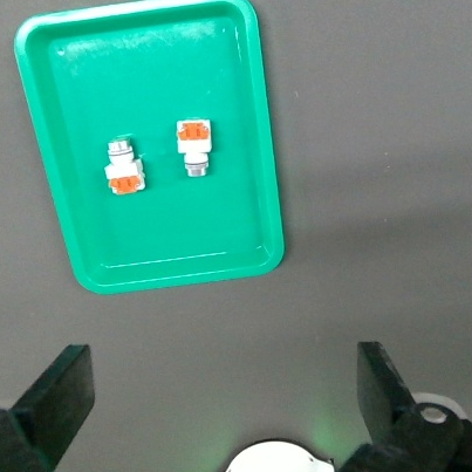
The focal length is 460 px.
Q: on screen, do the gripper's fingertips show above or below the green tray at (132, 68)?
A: In the photo, the gripper's fingertips are below the green tray at (132, 68).
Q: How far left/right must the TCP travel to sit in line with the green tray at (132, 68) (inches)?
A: Around 5.2 in to the left.
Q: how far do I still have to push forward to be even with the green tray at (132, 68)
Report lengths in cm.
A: Around 37.4 cm forward.
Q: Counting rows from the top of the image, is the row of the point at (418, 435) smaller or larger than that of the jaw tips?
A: The row number is larger for the point at (418, 435).
